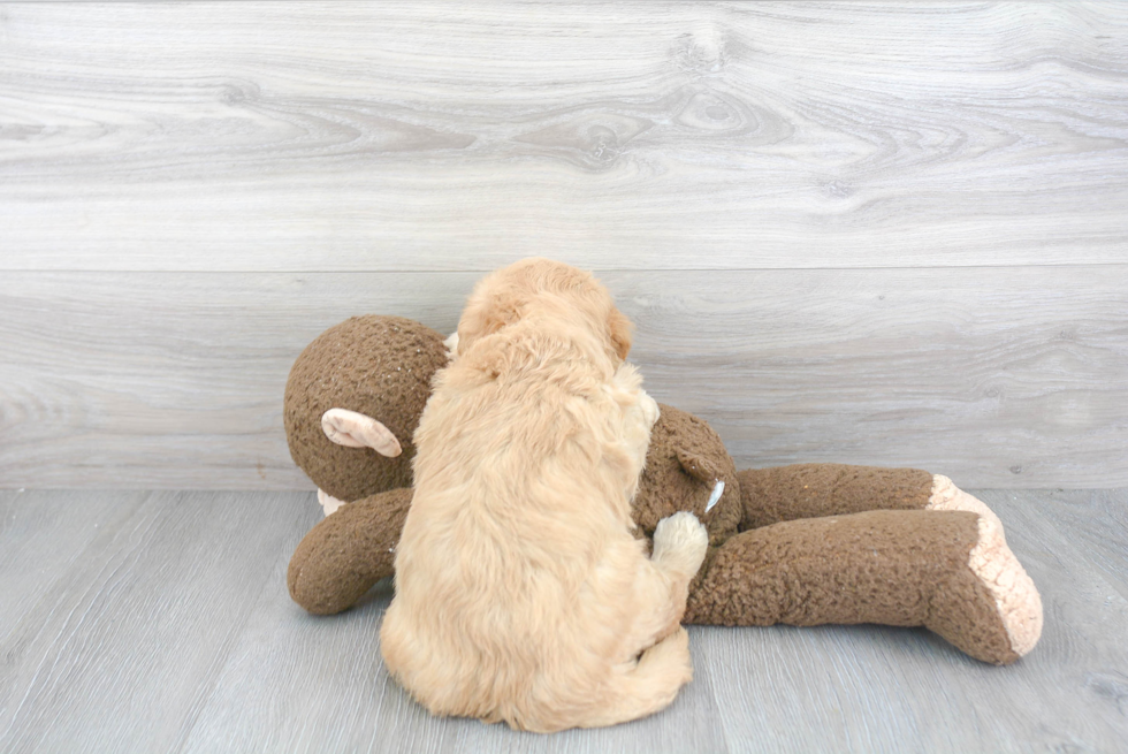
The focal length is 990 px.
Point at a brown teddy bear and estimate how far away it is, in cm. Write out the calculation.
Position in the image: (687, 466)
Edge pixels: (290, 432), (1038, 599)
Apparent size = √((1038 - 290)² + (599 - 432)²) = 766 px
Real size ≈ 46.0 cm
Distance from the camera = focal length · real size / apparent size = 990 · 46.0 / 766 = 59.5 cm
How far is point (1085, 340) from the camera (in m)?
0.718
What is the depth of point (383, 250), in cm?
70.0
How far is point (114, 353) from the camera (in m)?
0.738
